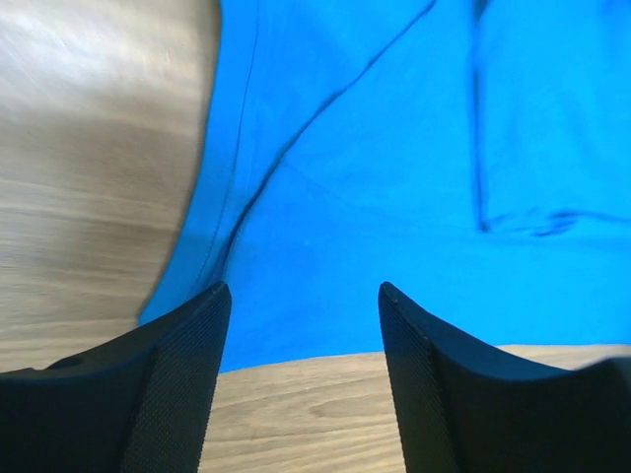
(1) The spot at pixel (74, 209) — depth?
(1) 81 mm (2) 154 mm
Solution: 2
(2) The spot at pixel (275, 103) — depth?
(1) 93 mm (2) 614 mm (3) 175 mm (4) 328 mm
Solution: 3
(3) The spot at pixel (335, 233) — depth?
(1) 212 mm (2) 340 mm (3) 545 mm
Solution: 1
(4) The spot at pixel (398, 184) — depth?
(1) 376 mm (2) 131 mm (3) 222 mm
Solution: 3
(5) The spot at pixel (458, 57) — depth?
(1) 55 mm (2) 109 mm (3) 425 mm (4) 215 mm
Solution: 4
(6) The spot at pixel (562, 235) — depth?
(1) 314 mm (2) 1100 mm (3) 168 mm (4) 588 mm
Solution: 1
